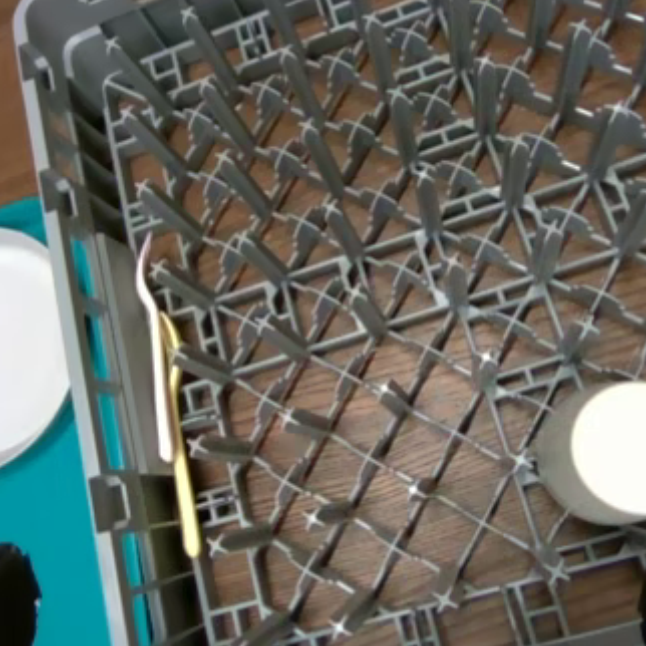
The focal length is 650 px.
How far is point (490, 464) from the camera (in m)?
0.387
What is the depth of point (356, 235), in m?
0.407
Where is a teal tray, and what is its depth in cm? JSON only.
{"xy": [19, 506], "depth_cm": 45.7}
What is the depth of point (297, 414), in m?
0.344
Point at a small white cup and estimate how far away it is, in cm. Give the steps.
Pixel: (620, 448)
Endpoints: (606, 386), (640, 520)
Apparent size = √((640 − 606)² + (520 − 386)²) = 138 px
Actual size ≈ 5.8 cm
Distance from the camera = focal length × actual size / apparent size = 650 × 5.8 / 138 = 27.3 cm
